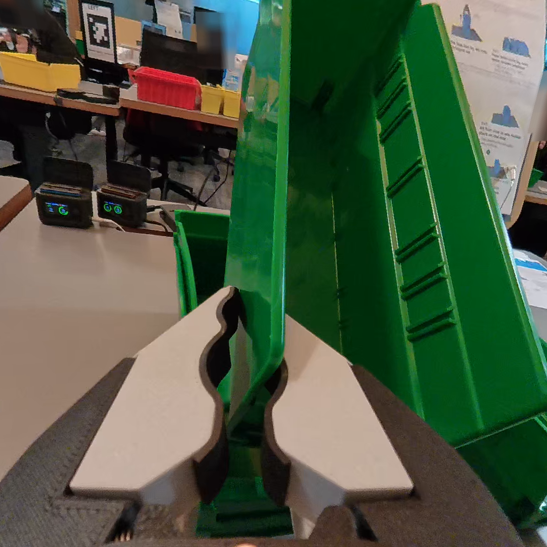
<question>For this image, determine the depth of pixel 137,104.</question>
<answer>161.3 cm.</answer>
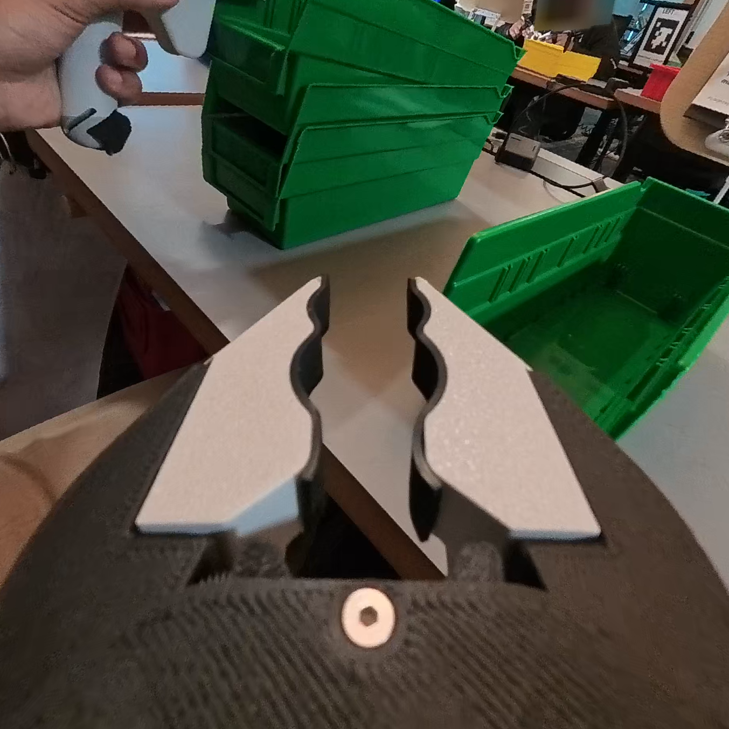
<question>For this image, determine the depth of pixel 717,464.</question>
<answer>27.7 cm.</answer>
